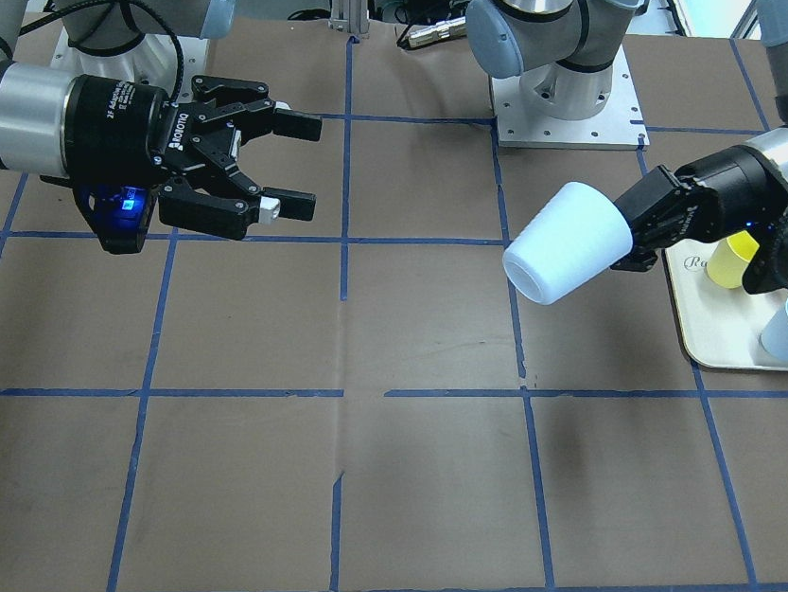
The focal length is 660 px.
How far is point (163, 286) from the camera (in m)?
0.915
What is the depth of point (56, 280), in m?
0.911
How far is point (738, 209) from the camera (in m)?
0.559
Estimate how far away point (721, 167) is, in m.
0.566
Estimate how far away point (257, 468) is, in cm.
79.8
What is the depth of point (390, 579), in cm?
74.3
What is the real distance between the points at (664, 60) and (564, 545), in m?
0.891
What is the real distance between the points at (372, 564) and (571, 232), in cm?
45.2
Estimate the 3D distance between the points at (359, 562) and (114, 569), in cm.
27.4
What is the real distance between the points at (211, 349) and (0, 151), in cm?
46.3
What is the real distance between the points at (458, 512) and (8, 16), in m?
0.655
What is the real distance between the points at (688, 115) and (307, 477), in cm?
87.6
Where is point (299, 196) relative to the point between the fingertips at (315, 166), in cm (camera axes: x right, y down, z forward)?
-0.7, 2.9, -3.9
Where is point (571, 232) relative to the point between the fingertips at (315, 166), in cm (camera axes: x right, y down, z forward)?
20.1, 4.9, 1.7
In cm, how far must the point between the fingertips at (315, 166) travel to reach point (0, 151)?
21.4
